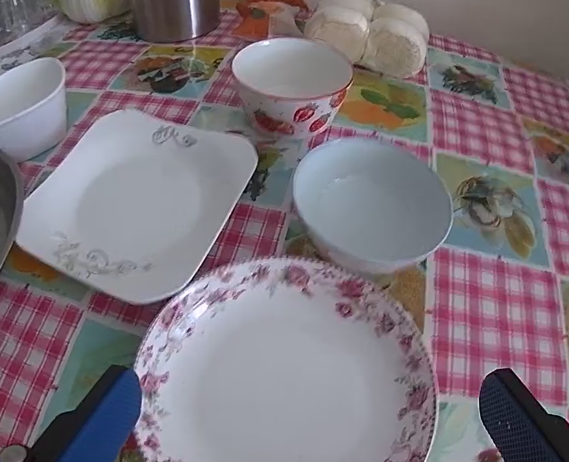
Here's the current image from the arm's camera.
Input: Tell me whether the point at (362, 233) is closer to the camera than the point at (204, 440). Write 1 for yes and 0 for no.
Output: 0
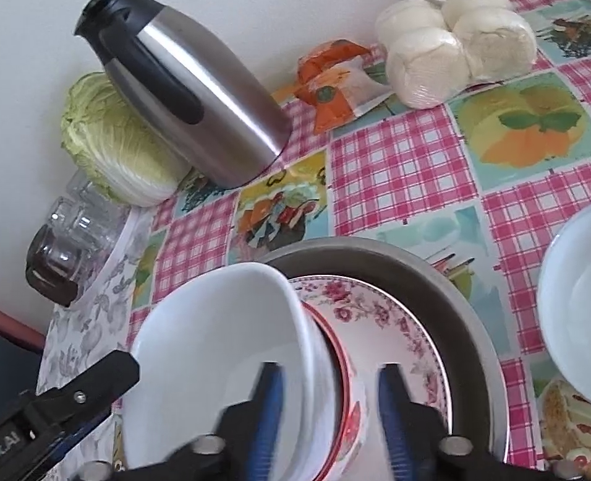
Input: Tell me whether the point at (503, 311) is closer to the camera than the point at (404, 188). Write 1 for yes and 0 for no.
Output: 1
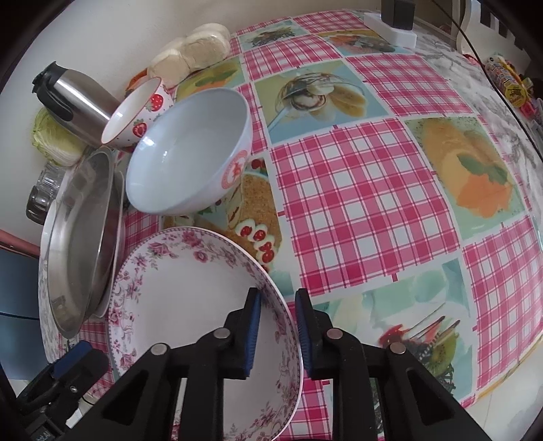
Input: Tell me whether the point at (389, 178) is closer to the camera than the point at (102, 180). Write 1 for yes and 0 for no.
Output: 1
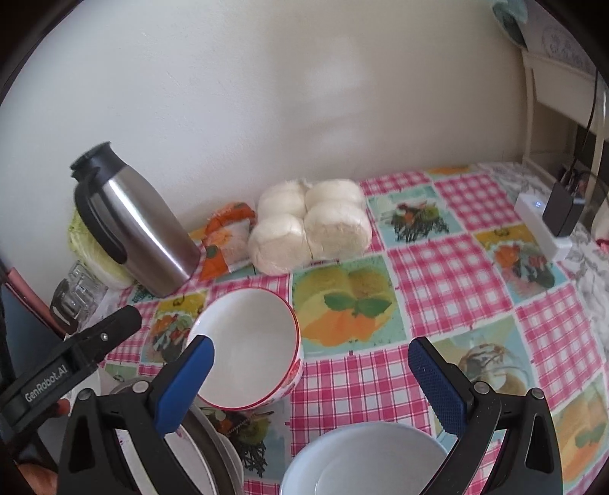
Input: Tell me whether the point at (391, 375) is closer to the camera than the point at (434, 427). Write 1 for yes and 0 for no.
Output: 0
